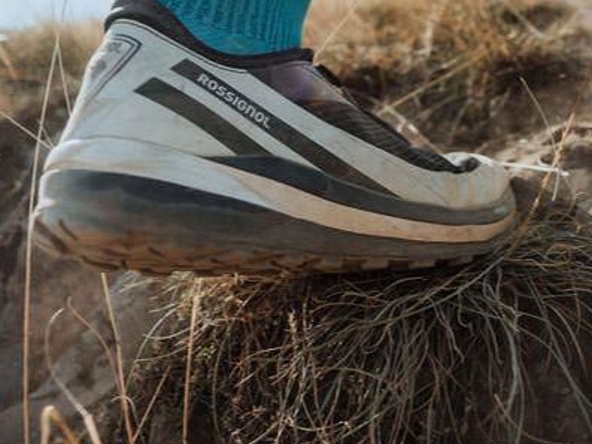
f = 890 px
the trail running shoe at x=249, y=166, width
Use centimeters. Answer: around 12.1 cm
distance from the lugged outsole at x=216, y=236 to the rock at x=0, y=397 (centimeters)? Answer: around 38.8 cm
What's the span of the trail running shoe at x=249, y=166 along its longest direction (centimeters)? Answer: around 25.2 cm
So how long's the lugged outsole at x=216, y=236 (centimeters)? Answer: around 23.7 cm
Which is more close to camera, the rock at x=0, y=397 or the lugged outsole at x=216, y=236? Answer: the lugged outsole
